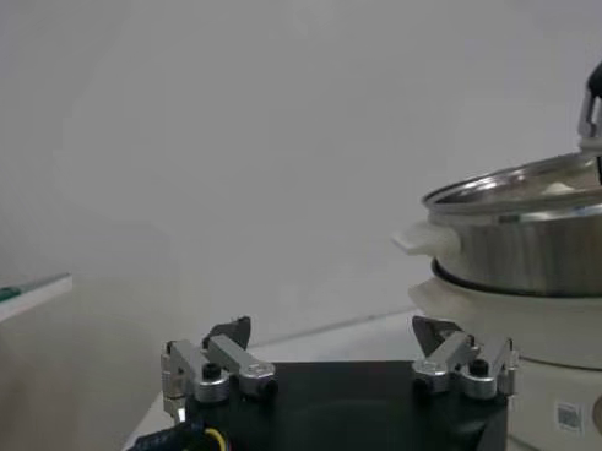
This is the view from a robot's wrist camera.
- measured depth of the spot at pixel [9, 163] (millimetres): 676
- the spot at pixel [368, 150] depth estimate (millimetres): 672
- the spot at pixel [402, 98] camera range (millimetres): 661
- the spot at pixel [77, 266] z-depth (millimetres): 700
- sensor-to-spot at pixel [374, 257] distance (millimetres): 698
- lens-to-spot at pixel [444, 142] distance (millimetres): 669
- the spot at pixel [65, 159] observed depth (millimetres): 675
